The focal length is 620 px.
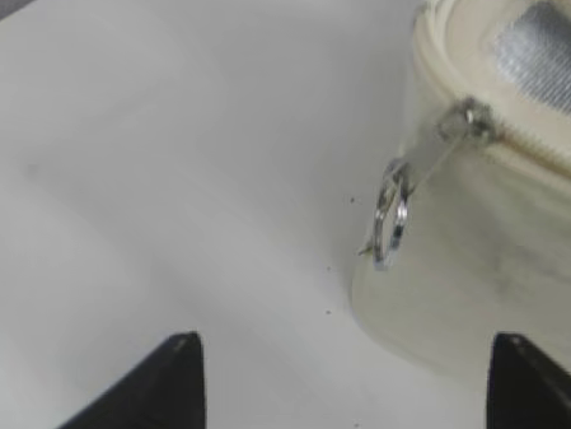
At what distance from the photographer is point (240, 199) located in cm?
28.5

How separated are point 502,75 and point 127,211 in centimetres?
18.2

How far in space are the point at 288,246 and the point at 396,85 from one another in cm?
11.4

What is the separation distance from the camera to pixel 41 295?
258mm

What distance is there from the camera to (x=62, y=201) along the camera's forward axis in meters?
0.282

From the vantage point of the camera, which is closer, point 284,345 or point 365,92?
point 284,345

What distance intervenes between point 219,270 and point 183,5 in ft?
0.556

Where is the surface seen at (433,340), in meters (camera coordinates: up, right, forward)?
(-0.045, 0.053, 0.224)

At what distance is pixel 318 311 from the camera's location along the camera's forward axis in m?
0.255

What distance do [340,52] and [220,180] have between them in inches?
4.15

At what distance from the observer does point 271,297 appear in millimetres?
258

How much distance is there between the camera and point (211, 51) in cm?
33.7

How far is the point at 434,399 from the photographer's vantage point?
0.235 m

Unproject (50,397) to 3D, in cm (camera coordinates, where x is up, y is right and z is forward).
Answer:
(-6.6, -8.4, 23.6)

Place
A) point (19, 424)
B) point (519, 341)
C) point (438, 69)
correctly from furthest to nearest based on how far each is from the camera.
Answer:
point (19, 424) → point (438, 69) → point (519, 341)

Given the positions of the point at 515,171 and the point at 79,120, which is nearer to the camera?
the point at 515,171

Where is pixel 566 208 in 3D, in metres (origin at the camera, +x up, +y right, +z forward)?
(0.001, 0.062, 0.135)

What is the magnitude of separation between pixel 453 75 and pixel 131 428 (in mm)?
103

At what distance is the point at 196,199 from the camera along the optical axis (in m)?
0.284

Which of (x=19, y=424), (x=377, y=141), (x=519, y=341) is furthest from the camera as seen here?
(x=377, y=141)

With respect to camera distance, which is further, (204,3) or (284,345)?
(204,3)

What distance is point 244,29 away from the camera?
0.347m

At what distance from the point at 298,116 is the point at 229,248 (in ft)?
0.272
